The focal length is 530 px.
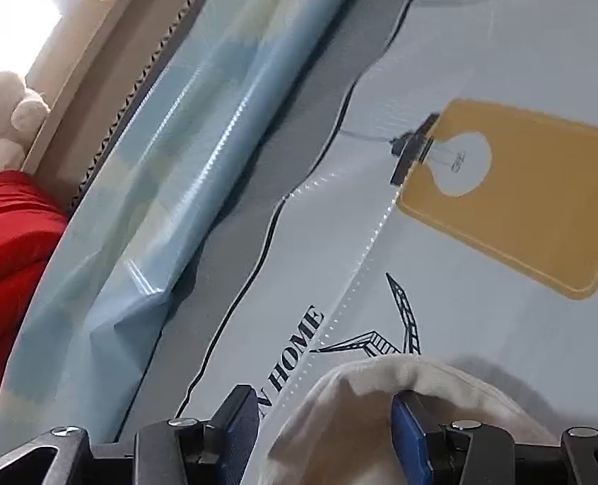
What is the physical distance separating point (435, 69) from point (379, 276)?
0.118 m

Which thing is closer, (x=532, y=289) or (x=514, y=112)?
(x=532, y=289)

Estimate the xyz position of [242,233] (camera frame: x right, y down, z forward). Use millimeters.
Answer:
(-39, -7, 369)

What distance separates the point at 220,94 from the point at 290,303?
286 mm

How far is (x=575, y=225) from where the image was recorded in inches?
6.55

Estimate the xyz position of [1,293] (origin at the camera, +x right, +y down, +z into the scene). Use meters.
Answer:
(-0.347, 0.053, 0.545)

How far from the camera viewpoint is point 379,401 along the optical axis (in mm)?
146

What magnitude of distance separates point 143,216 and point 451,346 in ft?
1.240

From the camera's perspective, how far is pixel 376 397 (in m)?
0.146

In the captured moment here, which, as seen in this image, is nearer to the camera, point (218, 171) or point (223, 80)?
point (218, 171)

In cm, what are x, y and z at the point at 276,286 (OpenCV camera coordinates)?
(-1.3, 2.6, 30.5)

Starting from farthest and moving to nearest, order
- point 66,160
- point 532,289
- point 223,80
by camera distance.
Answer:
1. point 66,160
2. point 223,80
3. point 532,289

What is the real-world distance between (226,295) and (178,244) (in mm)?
81

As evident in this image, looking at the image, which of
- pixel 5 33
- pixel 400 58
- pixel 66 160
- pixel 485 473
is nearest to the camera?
pixel 485 473

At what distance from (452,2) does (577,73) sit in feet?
0.386

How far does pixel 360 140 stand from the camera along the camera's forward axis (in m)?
0.298

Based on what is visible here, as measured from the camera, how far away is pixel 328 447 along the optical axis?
147mm

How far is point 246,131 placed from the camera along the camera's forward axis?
408 mm

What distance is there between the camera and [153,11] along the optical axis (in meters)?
0.976

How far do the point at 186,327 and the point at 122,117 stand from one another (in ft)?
2.375

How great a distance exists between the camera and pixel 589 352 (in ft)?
0.474

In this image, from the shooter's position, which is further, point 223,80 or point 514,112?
point 223,80

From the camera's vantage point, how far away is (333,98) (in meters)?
0.344
